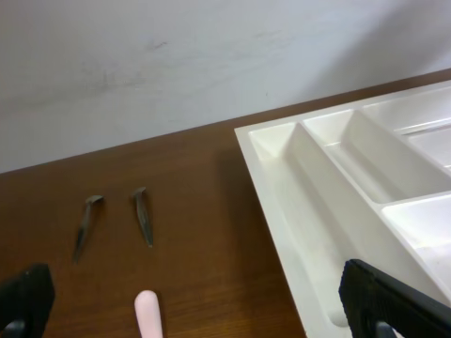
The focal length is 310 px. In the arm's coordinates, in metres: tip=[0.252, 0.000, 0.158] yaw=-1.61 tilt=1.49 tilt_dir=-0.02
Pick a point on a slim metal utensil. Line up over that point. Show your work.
Slim metal utensil: pixel (97, 197)
Spot straight below the gripper: below the picture
Gap right in the picture ≈ -0.200 m
Gap up in the picture ≈ 0.316 m
Picture right, in the arm's axes = (cos(yaw), sin(yaw)) = (cos(-1.61), sin(-1.61)) = (-0.039, -0.999)
Picture up, in the arm's axes = (-sin(yaw), cos(yaw)) = (0.999, -0.039)
Move = gap right * picture right + gap up * picture up = -0.200 * (-0.039, -0.999) + 0.316 * (0.999, -0.039) = (0.323, 0.187) m
Target = tip + move = (0.252, 0.000) + (0.323, 0.187) = (0.575, 0.187) m
Distance to move = sqrt(0.323^2 + 0.187^2) = 0.373 m
Lined up to begin with (within 0.02 m)? 0.373 >= 0.02, so no
